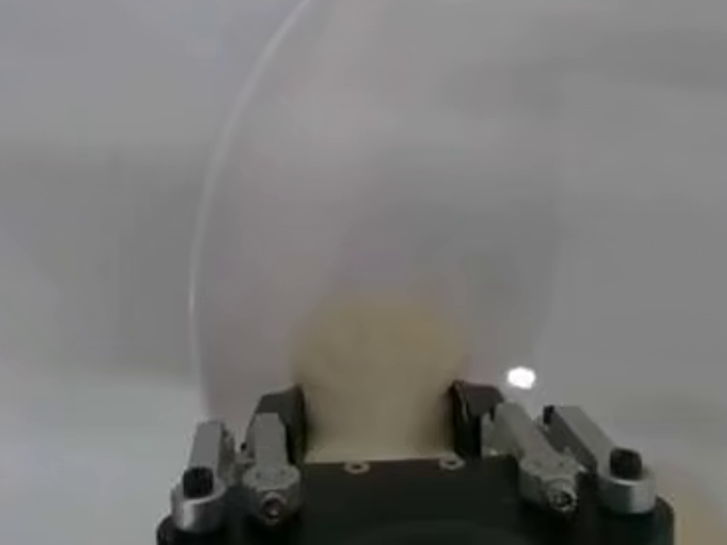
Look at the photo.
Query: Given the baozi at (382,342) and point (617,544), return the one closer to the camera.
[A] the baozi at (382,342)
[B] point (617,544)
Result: B
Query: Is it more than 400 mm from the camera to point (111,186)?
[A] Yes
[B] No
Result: B
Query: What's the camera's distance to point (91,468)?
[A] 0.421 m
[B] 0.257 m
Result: B
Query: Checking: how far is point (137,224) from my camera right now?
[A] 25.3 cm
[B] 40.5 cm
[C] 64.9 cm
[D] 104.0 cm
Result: A
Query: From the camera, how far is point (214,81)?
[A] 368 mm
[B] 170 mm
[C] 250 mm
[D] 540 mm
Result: C
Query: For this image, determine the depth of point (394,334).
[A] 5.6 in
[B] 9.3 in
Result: B
